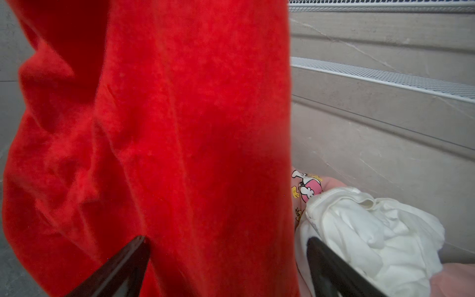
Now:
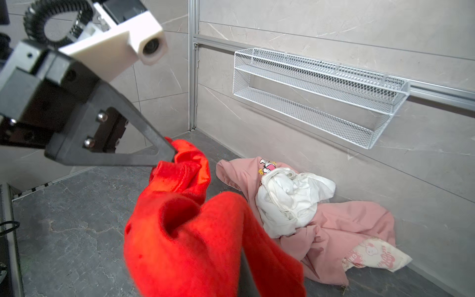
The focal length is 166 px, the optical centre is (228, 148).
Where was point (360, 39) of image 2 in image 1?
out of view
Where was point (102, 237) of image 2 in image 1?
out of view
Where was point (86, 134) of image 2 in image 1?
out of view
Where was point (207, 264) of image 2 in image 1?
moved
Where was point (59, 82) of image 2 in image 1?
moved
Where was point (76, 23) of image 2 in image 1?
moved
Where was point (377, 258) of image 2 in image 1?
out of view
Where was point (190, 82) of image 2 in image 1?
hidden
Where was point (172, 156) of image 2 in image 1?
moved
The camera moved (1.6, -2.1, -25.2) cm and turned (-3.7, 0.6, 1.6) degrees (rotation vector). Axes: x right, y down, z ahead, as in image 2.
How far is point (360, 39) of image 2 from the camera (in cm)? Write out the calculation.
Match in image 1: out of view, so can't triangulate
Estimated depth ≈ 41.2 cm
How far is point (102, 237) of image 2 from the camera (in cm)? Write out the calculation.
Match in image 1: out of view, so can't triangulate
Estimated depth ≈ 43.5 cm
